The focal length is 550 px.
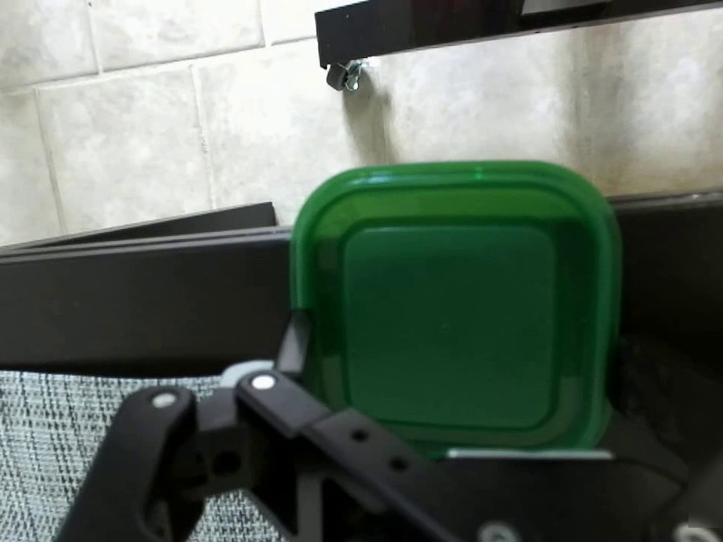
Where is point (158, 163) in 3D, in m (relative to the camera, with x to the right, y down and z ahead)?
(-0.354, -0.187, 0.963)

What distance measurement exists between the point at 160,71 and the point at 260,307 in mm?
890

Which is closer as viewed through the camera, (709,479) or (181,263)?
(709,479)

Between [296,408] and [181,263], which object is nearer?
[296,408]

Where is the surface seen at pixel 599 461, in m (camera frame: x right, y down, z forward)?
(0.041, 0.033, 0.096)

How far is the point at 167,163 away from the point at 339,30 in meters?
0.409

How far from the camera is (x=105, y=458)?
0.300ft

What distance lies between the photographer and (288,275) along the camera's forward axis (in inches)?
6.34

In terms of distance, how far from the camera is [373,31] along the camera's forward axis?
0.713m

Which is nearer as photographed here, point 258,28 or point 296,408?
point 296,408

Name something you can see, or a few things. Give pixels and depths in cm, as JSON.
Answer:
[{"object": "green lid", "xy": [452, 324], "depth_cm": 15.3}]

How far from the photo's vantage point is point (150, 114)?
947mm

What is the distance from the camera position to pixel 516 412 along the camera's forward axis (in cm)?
15.5

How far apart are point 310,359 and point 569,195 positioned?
77mm

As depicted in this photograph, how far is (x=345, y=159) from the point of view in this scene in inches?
35.13

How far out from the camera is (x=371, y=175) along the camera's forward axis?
0.149 m

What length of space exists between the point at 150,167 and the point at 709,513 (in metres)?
1.010

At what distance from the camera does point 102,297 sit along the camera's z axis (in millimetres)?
174
